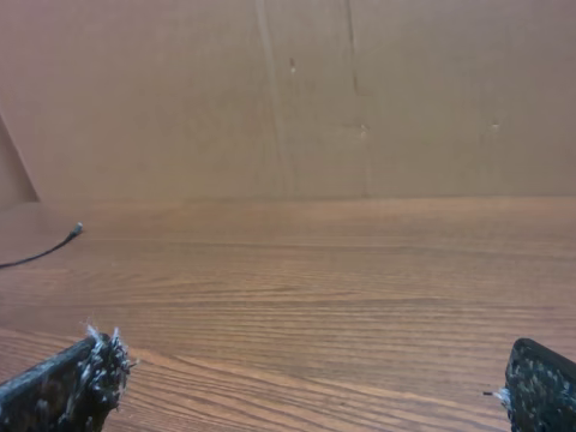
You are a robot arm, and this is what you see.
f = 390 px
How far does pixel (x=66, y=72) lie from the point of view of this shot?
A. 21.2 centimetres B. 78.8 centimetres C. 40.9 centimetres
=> B.
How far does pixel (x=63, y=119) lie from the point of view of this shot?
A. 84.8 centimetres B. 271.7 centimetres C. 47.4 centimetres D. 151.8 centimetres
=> A.
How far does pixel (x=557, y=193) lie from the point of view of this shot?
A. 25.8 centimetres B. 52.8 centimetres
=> B.
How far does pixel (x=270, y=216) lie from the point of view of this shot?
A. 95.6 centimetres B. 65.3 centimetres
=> B.
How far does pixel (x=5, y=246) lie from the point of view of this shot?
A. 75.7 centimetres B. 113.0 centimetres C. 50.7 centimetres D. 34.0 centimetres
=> A.
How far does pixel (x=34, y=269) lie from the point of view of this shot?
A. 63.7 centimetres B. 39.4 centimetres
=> A.
